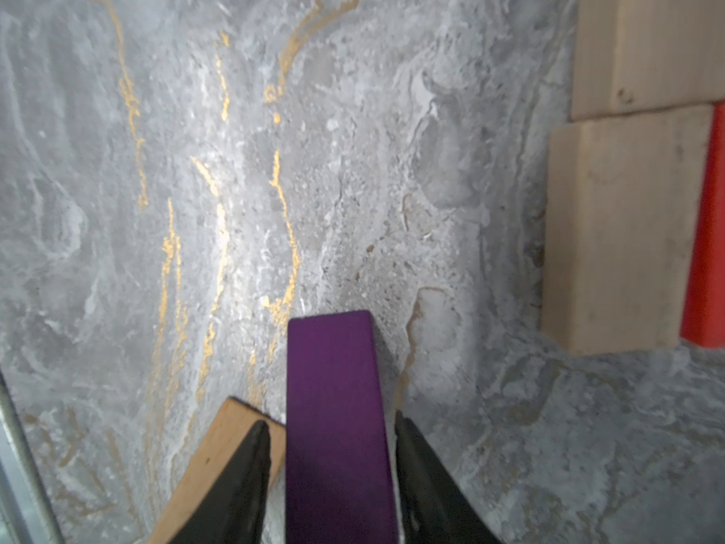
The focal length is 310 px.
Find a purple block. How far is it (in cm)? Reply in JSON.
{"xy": [337, 478], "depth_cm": 7.1}
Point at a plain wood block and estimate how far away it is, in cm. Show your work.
Pixel: (627, 165)
Edges: (619, 351), (631, 115)
Size in the image = √((631 − 619)² + (351 − 115)²) = 236 px
Actual size ≈ 6.0 cm
Distance = focal length × actual size ÷ size in the image = 310 × 6.0 ÷ 236 = 7.9 cm
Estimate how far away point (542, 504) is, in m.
0.121
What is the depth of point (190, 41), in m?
0.087
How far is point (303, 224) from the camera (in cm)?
9.8
